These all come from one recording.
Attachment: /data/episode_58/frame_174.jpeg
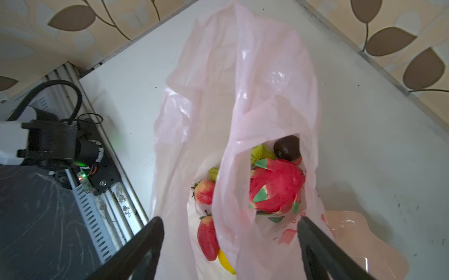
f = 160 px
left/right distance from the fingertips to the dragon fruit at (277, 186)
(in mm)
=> 89 mm right
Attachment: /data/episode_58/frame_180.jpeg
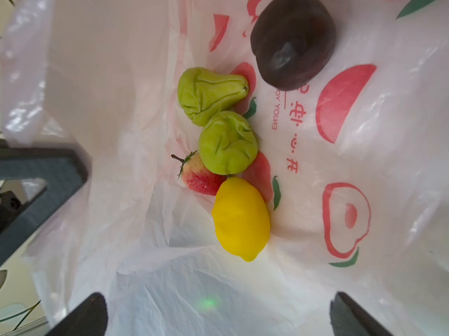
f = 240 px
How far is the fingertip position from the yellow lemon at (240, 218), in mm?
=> 160 mm
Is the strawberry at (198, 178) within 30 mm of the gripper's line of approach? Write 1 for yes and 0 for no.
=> 0
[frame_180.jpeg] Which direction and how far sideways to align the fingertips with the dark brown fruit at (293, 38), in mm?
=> 54 mm right
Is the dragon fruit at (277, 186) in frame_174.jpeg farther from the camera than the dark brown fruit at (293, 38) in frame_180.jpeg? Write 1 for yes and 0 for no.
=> 1
